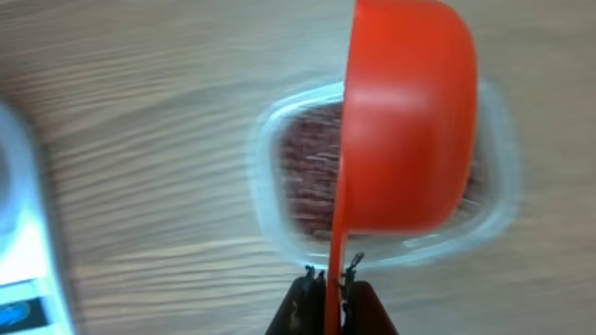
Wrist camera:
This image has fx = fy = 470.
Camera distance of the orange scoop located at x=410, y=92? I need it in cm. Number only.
8.2
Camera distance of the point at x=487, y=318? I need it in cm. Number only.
35.5
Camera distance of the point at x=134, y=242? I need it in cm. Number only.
38.6
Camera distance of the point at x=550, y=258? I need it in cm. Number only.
34.5
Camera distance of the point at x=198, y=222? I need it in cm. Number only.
37.8
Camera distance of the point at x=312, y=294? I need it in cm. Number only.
8.6
